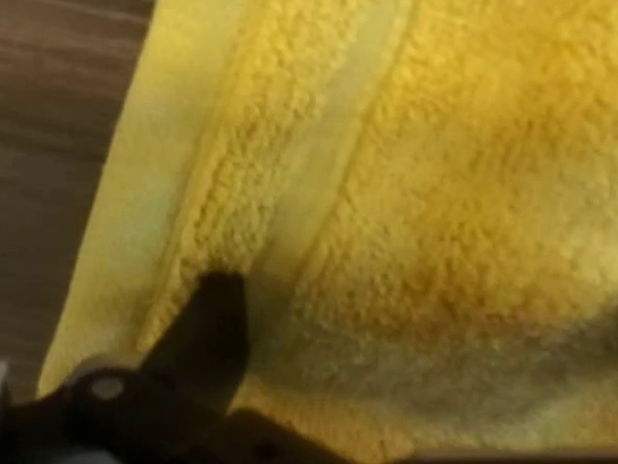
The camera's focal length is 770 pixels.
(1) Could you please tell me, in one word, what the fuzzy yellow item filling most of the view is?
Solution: Towel
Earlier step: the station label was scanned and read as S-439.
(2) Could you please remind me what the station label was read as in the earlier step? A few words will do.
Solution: Station label S-439
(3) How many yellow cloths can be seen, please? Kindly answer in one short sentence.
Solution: There is one yellow cloth.
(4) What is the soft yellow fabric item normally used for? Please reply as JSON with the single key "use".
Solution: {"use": "drying or wiping things"}
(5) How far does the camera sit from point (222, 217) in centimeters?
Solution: Around 14.6 cm.
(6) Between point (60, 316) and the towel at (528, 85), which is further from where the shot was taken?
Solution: Point (60, 316).
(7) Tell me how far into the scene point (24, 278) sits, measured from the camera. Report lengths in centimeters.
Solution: Around 15.4 cm.
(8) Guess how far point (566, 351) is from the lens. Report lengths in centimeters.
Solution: Around 15.3 cm.
